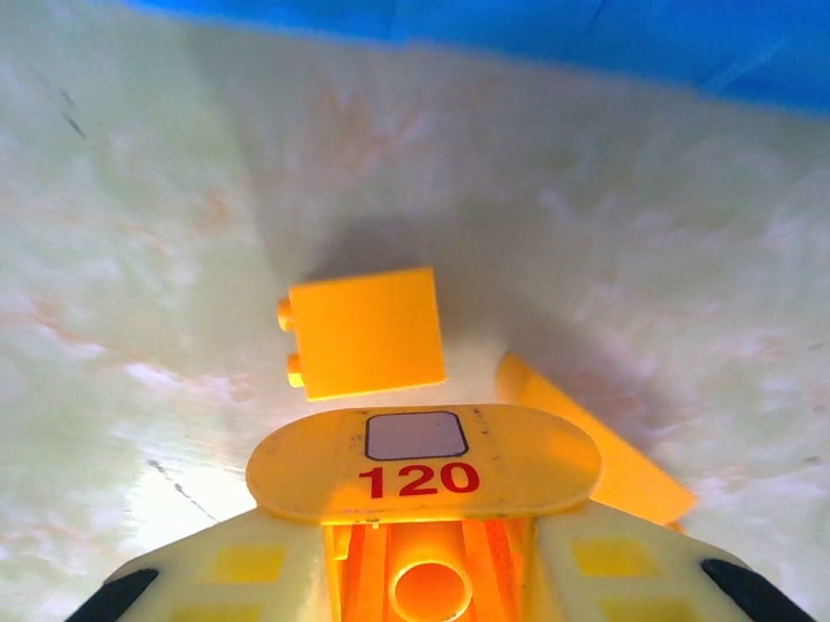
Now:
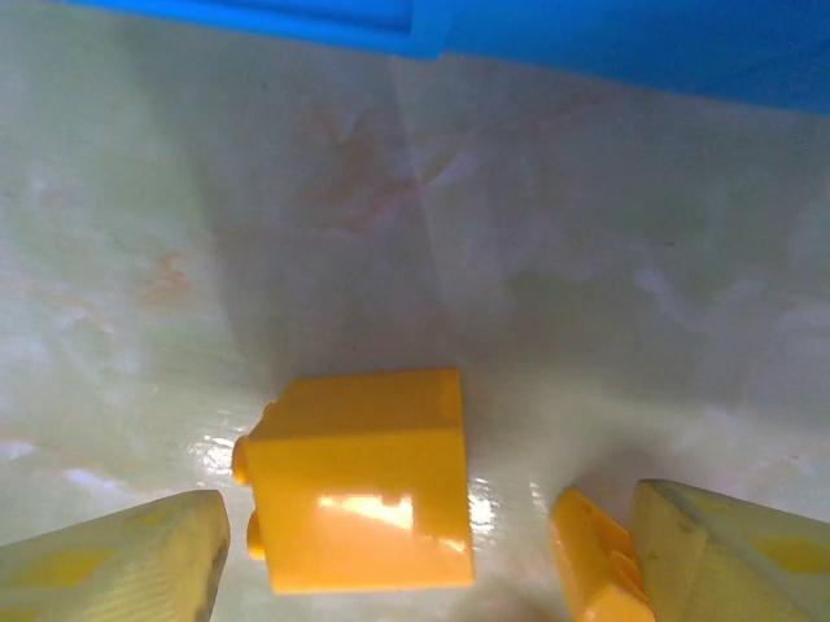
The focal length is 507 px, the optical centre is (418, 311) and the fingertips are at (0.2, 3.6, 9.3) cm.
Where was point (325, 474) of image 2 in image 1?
[344, 309]
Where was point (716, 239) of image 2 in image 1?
[589, 168]
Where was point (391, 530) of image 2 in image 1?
[388, 349]
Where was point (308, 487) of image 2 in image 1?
[332, 320]
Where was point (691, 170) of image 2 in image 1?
[571, 121]
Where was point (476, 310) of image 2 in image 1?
[436, 226]
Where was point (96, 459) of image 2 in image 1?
[153, 355]
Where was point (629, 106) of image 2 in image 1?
[530, 79]
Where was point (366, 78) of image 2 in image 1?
[356, 66]
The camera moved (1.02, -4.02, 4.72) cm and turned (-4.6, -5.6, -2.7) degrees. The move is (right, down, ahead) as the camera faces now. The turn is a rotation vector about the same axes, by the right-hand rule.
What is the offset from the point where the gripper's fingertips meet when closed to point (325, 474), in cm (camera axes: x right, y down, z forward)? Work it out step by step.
Same point in image 1: (344, 309)
Lens distortion: small
Without the rotation = (344, 309) rotated by (4.6, 5.6, 2.7) degrees = (395, 266)
Disparity in y = 266 - 474 = -208 px
Pixels from centre = 266 - 311 = -45 px
Depth = (focal length * move down - pixels from centre * move ahead) / disparity = (507 * (-4.02) - (-45) * 4.72) / (-208) = (-2038.14 - (-212.4)) / (-208) = -1825.74 / (-208) = 8.8 cm
Right of the camera = (x - centre x) * depth / focal length = (325 - 418) * 8.8 / 507 = -1.6 cm
Down from the camera = (y - centre y) * depth / focal length = (474 - 311) * 8.8 / 507 = 2.8 cm
From the fingertips = (right, down, depth) - fingertips = (-1.6, 2.8, 8.8) - (0.2, 3.6, 9.3) = (-1.8, -0.8, -0.5) cm
Would closing now pinch that exact spot? yes
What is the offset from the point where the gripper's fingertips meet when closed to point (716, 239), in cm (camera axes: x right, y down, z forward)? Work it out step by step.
Same point in image 1: (589, 168)
Lens distortion: small
Without the rotation = (589, 168) rotated by (4.6, 5.6, 2.7) degrees = (660, 126)
Disparity in y = 126 - 239 = -113 px
Pixels from centre = 126 - 311 = -185 px
Depth = (focal length * move down - pixels from centre * move ahead) / disparity = (507 * (-4.02) - (-185) * 4.72) / (-113) = (-2038.14 - (-873.2)) / (-113) = -1164.94 / (-113) = 10.3 cm
Right of the camera = (x - centre x) * depth / focal length = (716 - 418) * 10.3 / 507 = 6.1 cm
Down from the camera = (y - centre y) * depth / focal length = (239 - 311) * 10.3 / 507 = -1.5 cm
From the fingertips = (right, down, depth) - fingertips = (6.1, -1.5, 10.3) - (0.2, 3.6, 9.3) = (5.9, -5.1, 1.0) cm
Would closing now pinch that exact spot? no
